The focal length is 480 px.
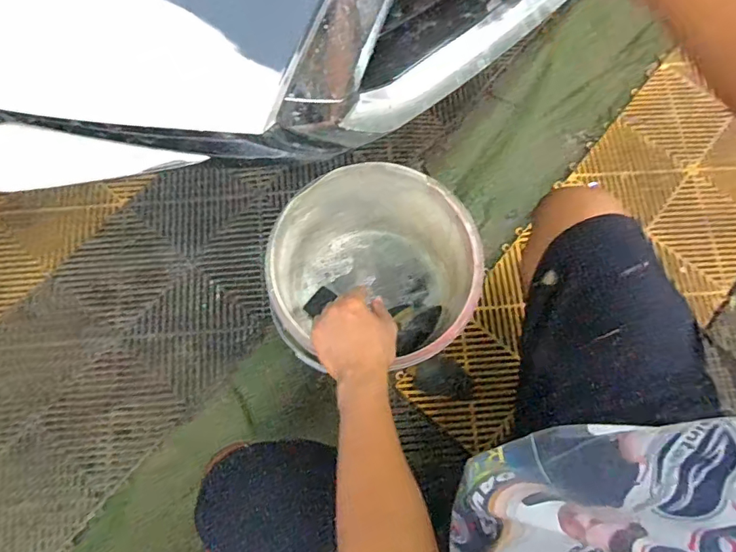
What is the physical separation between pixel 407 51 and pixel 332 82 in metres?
0.142

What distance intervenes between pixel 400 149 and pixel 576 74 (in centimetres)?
46.1

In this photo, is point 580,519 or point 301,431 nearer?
point 580,519

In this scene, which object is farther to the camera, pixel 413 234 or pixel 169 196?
pixel 169 196

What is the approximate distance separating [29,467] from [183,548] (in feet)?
1.035

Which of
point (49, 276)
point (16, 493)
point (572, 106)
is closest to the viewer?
point (16, 493)

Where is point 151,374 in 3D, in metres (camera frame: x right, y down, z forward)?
(-0.411, 0.188, 0.905)

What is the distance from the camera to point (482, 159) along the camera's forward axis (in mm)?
1046

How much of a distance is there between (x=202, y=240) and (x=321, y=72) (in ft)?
2.020

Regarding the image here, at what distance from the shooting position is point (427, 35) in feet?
1.802

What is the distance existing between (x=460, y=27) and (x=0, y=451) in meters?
1.015

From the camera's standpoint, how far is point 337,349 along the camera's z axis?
0.583 metres

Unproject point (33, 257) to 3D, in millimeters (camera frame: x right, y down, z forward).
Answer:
(-668, -38, 949)

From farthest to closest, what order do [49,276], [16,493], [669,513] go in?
[49,276]
[16,493]
[669,513]

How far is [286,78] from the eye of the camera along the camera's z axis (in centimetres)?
43.8

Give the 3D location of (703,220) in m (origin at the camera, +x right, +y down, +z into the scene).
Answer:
(0.717, -0.119, 1.016)

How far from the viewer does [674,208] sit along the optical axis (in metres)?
1.022

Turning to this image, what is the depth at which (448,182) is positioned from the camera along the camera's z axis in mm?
1033

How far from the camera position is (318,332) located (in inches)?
23.49

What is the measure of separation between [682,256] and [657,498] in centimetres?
84.8

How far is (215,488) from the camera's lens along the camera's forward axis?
0.855 meters

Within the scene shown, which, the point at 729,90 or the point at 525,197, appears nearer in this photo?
the point at 729,90

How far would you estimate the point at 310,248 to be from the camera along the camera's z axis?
2.750ft
